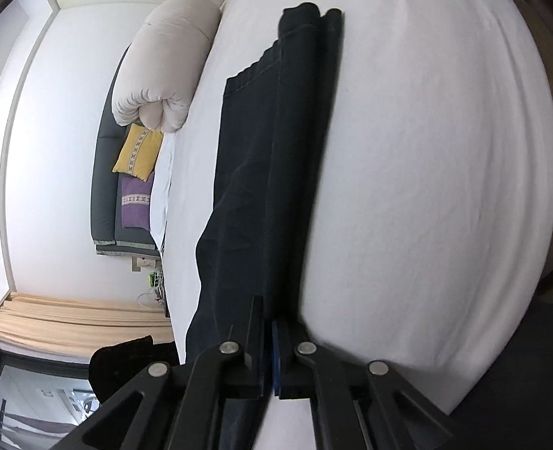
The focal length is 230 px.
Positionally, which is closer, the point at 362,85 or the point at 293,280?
the point at 362,85

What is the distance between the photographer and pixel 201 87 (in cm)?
62.8

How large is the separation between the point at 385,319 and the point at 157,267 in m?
2.12

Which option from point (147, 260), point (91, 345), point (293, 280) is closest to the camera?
point (293, 280)

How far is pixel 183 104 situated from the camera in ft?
2.65

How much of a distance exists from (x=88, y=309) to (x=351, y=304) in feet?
7.68

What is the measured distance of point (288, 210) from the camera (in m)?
0.12

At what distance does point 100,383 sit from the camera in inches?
35.55

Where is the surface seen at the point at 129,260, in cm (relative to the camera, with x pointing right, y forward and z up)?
(-133.2, 180.1, -30.4)

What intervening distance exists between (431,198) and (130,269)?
228.0 centimetres

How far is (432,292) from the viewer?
0.06 metres

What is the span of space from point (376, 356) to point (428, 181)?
0.233 feet

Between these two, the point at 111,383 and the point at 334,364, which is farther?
the point at 111,383

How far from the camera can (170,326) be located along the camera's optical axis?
5.520 ft

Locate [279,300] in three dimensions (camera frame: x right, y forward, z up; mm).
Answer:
(2, 121, -40)

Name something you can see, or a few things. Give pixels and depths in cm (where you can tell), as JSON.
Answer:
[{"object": "pants", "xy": [267, 166]}, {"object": "rolled beige duvet", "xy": [167, 64], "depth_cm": 61.6}, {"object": "bed", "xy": [438, 166], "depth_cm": 6.5}]

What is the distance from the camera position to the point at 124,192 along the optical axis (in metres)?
1.45

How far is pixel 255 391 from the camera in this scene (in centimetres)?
6.3
